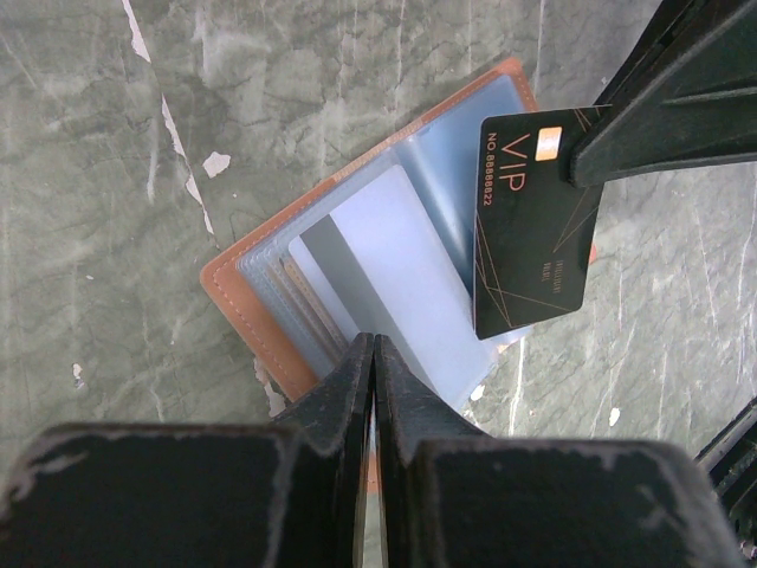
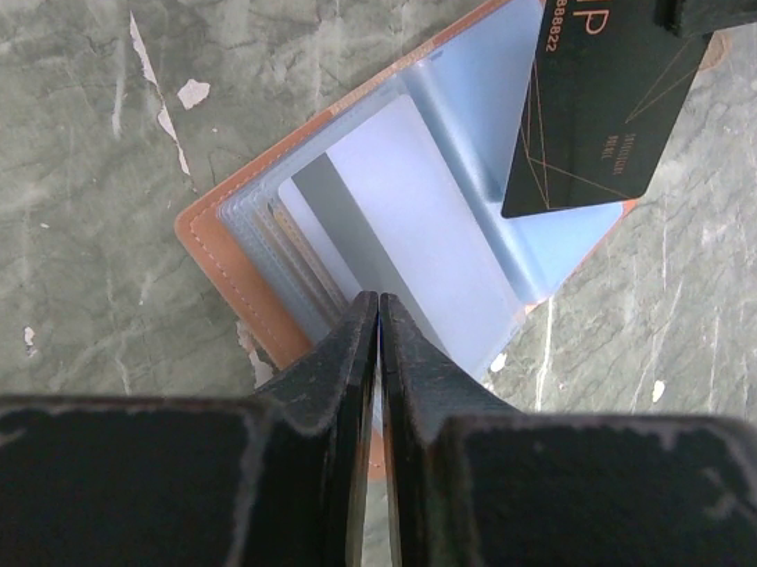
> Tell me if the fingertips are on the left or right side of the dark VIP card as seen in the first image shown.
left
